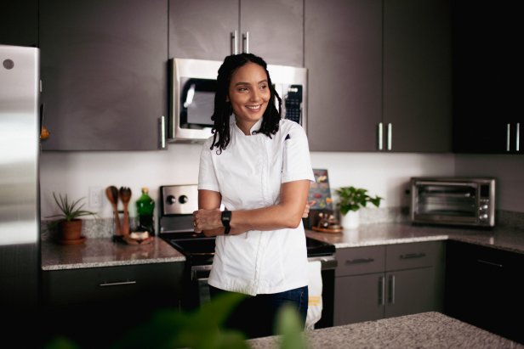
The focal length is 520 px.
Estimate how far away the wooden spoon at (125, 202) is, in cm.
287.3
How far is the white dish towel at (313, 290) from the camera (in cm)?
254.5
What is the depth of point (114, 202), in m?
2.895
